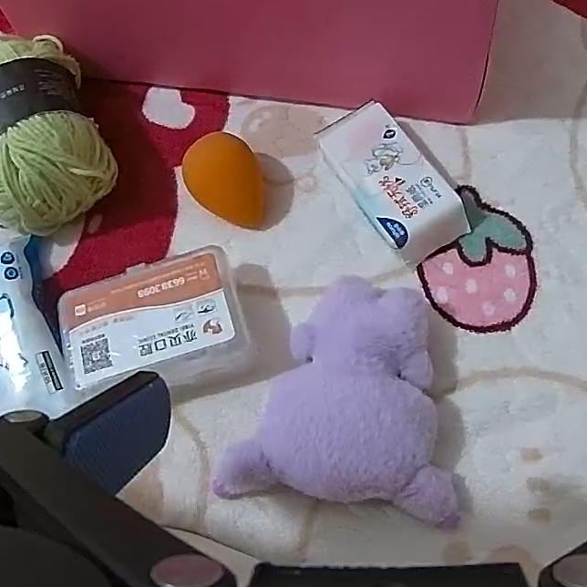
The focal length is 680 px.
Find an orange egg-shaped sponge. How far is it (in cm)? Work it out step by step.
Pixel: (229, 176)
Edges: (223, 131), (223, 221)
Span in pixels = 221 - 131 = 90 px
Real span ≈ 4.6 cm
Distance = focal length * real span / span in pixels = 680 * 4.6 / 90 = 34.8 cm
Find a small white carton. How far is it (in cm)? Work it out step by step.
Pixel: (397, 180)
Edges: (348, 113), (442, 248)
Span in pixels = sqrt((442 - 348)^2 + (248 - 113)^2) = 165 px
Real span ≈ 8.8 cm
Distance = focal length * real span / span in pixels = 680 * 8.8 / 165 = 36.3 cm
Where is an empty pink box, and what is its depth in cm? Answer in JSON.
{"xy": [242, 30], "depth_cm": 33.2}
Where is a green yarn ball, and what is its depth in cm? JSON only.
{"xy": [33, 149], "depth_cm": 29.9}
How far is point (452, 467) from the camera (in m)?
0.29
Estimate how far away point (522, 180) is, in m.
0.36
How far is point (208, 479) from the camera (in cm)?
28.5
